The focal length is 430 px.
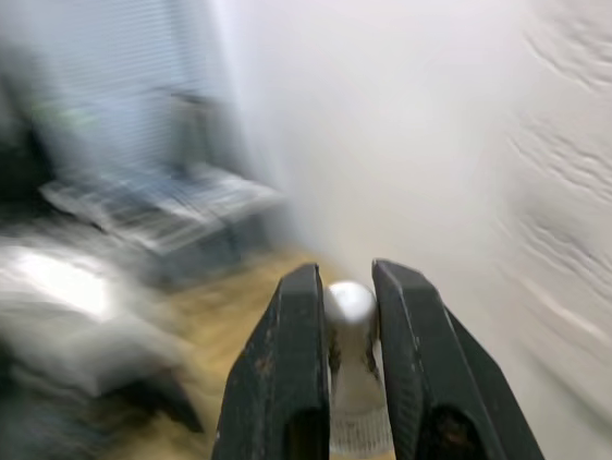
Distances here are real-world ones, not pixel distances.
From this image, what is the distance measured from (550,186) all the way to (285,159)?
656mm

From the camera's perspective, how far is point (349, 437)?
0.101 meters

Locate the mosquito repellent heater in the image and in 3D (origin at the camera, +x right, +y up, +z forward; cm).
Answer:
[350,372], at (1.0, -3.1, 9.3)

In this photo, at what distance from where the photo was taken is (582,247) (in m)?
0.188

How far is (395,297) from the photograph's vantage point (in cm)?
8.2

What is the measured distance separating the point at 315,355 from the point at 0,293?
241mm

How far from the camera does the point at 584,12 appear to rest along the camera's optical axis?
6.02 inches

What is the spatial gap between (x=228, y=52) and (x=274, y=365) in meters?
0.915

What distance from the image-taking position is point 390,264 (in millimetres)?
98

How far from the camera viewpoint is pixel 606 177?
0.166 meters

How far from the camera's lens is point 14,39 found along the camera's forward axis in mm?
863

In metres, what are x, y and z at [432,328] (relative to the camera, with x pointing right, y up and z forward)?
(0.021, -0.017, 0.071)

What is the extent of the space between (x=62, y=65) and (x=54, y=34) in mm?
62

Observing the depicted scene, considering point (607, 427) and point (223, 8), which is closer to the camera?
point (607, 427)

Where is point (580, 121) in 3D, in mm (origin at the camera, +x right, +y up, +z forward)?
(111, 44, 169)

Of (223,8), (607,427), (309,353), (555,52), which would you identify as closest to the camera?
(309,353)

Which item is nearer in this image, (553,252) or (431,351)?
(431,351)

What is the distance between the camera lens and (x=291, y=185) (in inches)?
33.26
